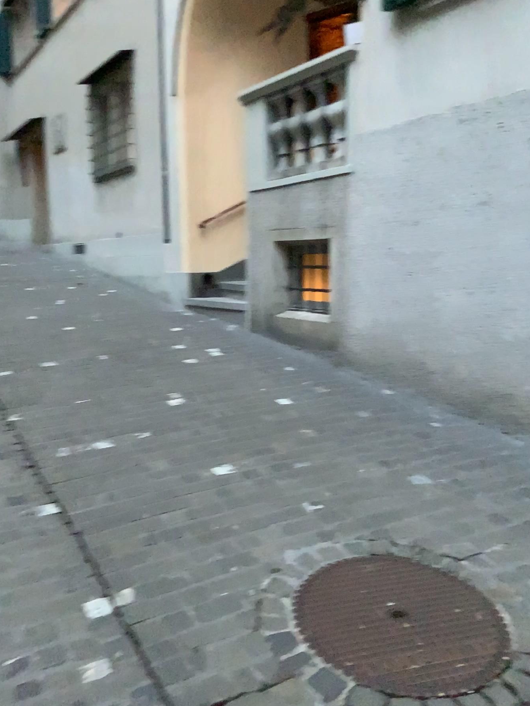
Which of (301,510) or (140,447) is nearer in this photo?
(301,510)

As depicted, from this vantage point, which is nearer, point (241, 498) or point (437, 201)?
point (241, 498)

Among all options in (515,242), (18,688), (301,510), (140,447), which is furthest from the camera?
(515,242)

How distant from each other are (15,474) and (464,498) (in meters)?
2.19

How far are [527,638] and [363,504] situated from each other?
0.98m

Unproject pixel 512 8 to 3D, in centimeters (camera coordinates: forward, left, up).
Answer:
(368, -145, 203)

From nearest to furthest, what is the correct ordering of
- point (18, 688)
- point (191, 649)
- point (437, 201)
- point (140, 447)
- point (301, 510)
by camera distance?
point (18, 688), point (191, 649), point (301, 510), point (140, 447), point (437, 201)

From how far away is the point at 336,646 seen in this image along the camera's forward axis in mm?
2008

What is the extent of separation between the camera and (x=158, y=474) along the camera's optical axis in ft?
10.5

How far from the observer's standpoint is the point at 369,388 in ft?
15.2

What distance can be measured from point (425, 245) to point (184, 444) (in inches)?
85.6

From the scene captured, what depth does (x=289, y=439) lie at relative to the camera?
3.67 metres

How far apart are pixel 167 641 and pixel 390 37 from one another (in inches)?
167

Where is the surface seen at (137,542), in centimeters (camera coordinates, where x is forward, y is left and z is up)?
(257, 52, -77)

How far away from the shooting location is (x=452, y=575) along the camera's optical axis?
2408mm

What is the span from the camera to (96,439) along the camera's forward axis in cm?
359

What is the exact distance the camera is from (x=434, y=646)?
6.64 ft

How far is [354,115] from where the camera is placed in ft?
16.3

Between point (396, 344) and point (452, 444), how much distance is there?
1.21m

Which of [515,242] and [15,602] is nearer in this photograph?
[15,602]

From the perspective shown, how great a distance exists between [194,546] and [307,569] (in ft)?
1.54

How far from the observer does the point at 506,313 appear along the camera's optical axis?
3.85 meters

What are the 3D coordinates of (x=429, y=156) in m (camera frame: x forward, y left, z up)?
(4.29, -1.12, 1.34)
